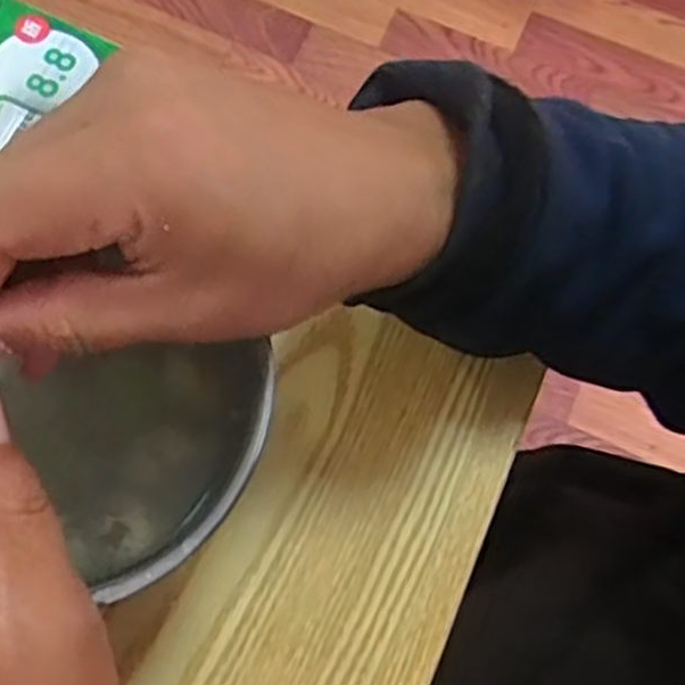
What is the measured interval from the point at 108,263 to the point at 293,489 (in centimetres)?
16.6

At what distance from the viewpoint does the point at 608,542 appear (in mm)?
476

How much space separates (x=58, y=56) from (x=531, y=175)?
239mm

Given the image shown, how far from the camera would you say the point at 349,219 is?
242 millimetres

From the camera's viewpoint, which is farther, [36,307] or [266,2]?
[266,2]

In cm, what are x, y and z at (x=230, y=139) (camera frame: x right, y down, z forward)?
(-2.7, -5.0, 21.7)

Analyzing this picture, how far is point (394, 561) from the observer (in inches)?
14.36

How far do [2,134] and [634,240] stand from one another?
0.264 metres

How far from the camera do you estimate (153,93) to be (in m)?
0.209

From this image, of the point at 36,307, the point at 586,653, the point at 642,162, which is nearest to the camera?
the point at 36,307

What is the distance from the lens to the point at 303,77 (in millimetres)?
1277

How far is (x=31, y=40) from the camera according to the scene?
0.400m

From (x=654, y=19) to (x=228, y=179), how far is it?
1379 millimetres

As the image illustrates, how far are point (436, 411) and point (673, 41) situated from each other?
122.1cm

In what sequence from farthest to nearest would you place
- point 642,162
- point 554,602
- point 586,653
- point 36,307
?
point 554,602 > point 586,653 > point 642,162 > point 36,307

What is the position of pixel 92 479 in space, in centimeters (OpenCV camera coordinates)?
(-9.0, 4.9, 32.6)

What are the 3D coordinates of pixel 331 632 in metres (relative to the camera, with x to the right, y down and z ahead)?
(-0.005, 0.108, 0.354)

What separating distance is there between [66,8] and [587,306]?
1.112 meters

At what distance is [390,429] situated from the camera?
0.380 metres

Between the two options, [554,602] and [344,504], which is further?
[554,602]

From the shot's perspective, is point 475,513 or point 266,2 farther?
point 266,2

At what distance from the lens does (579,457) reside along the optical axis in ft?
1.830

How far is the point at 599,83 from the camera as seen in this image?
1356mm
